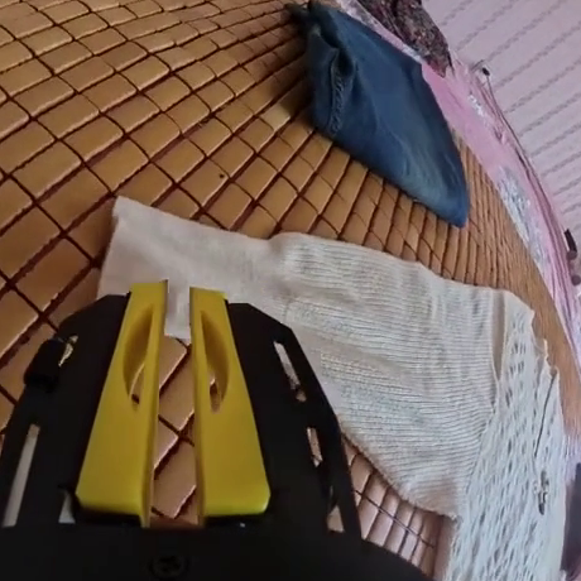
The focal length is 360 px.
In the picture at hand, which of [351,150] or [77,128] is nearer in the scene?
[77,128]

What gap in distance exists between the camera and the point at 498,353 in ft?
1.410

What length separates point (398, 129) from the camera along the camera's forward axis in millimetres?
379

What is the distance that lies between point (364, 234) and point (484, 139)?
2.635 feet

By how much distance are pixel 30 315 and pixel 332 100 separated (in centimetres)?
29.7

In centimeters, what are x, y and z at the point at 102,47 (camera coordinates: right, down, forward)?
(-13.1, -19.0, 20.7)

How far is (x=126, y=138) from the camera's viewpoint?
19.9cm

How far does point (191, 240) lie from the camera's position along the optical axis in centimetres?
20.5

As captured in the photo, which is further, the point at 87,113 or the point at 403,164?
the point at 403,164

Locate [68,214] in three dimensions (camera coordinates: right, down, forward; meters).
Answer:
(-0.116, -0.042, 0.162)

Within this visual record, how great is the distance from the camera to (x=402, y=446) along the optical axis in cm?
26.5

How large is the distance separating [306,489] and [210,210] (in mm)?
192

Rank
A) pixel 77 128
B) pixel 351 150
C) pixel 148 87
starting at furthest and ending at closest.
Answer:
pixel 351 150, pixel 148 87, pixel 77 128

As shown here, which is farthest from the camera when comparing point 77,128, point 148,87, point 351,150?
point 351,150

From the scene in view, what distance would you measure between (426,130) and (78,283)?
0.451 meters

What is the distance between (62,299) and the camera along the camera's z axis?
0.485 feet

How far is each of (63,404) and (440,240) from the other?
1.452ft

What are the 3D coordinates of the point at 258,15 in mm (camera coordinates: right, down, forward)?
(-17, -333, 361)

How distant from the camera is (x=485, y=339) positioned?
1.360 feet

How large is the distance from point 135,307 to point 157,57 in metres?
0.247

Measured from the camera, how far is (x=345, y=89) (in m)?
0.307

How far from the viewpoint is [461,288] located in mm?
414

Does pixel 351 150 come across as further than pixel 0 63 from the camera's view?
Yes
